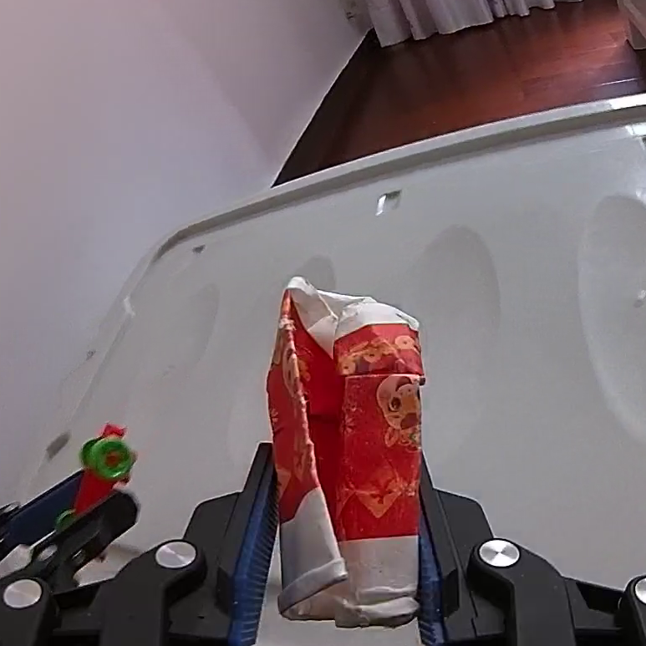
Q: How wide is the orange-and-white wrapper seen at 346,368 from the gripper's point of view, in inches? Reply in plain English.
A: Width-wise, the orange-and-white wrapper seen at 346,368 comes in at 1.1 in.
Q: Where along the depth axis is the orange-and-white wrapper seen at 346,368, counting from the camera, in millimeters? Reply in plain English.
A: Measured from the camera, the orange-and-white wrapper seen at 346,368 is 103 mm away.
